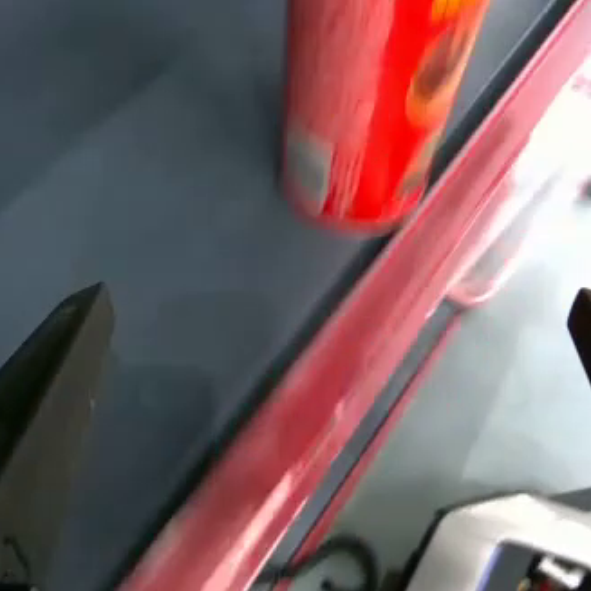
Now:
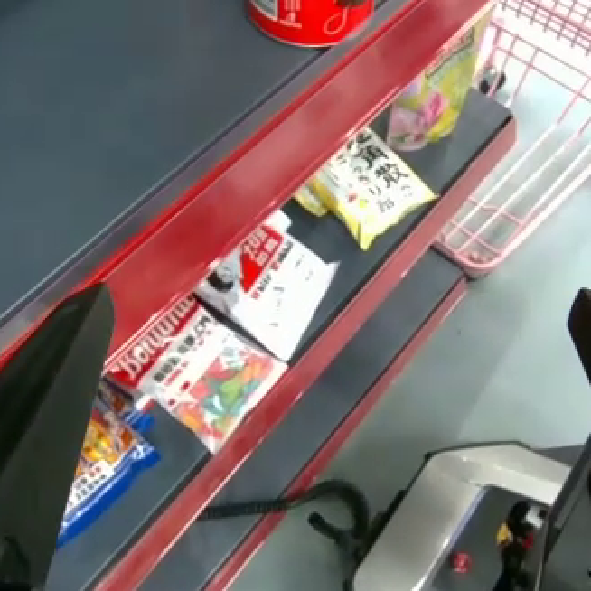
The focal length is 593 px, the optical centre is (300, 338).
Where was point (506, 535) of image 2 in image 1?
[525, 584]
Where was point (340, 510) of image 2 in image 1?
[350, 568]
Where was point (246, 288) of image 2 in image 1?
hidden
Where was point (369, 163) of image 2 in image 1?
hidden
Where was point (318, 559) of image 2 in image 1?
out of view
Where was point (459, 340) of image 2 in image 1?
[456, 376]
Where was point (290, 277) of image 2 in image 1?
hidden
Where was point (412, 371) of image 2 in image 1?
[411, 413]
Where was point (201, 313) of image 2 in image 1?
hidden
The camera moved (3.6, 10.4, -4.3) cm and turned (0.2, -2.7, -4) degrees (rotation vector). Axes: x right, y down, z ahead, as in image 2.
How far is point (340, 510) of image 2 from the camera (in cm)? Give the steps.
Same point in image 1: (350, 568)
Lens distortion: small
With the camera's turn undone = (350, 568) rotated by (-0.2, 2.7, 4) degrees = (362, 575)
Parallax in y = 575 - 510 = 65 px
Pixels from centre = 575 - 338 = 237 px
Depth = (focal length * move down - pixels from centre * move ahead) / parallax = (593 * 10.4 - 237 * (-4.3)) / 65 = (6167.2 - (-1019.1)) / 65 = 7186.3 / 65 = 110.6 cm
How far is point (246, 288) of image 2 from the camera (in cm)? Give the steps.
Same point in image 1: hidden, so can't triangulate
Depth by eye: about 66.5 cm
